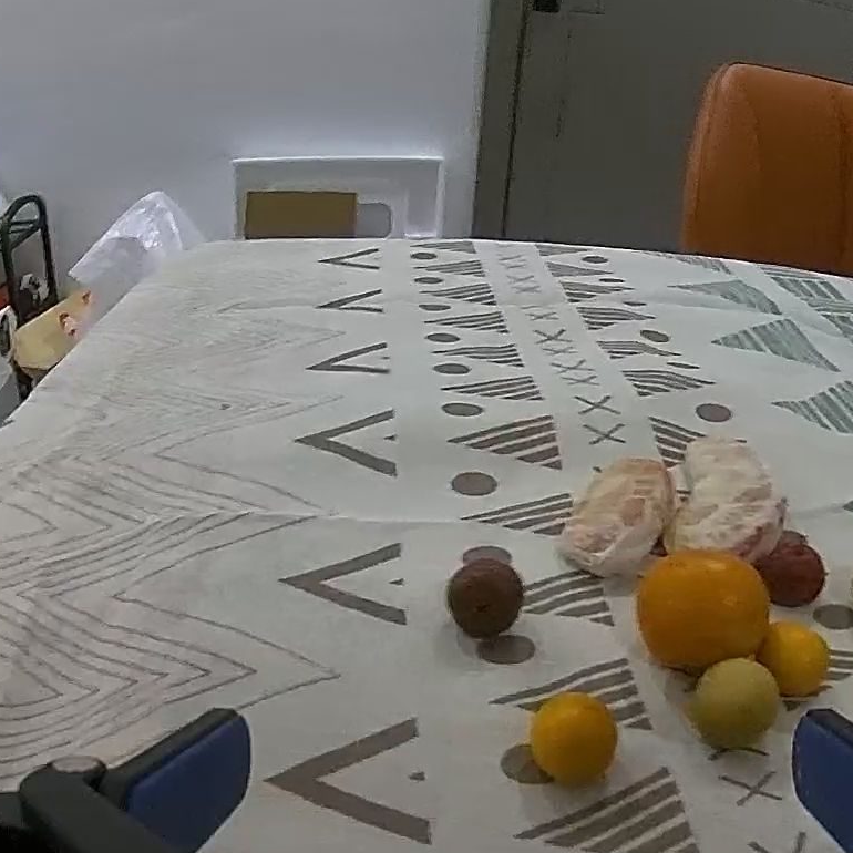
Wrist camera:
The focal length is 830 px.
### Depth of the yellow-green fruit @ (737, 704) from the viewer?
It's 23.3 centimetres away.

### Any idea how wide the dark purple fruit @ (485, 596) is?
About 2.4 centimetres, judging by the image.

### Depth-wise, the small orange @ (574, 737) or the dark purple fruit @ (485, 596): which comes first?
Going with the small orange.

### distance from camera to the small yellow citrus @ (795, 659)?
The depth is 25.3 centimetres.

### Which of these is closer to the viewer: the large orange @ (701, 609) or the patterned tablecloth @ (181, 491)?
Should be the large orange.

### Measure the yellow-green fruit @ (737, 704) to the small orange @ (574, 737), straight line.
About 5.1 centimetres.

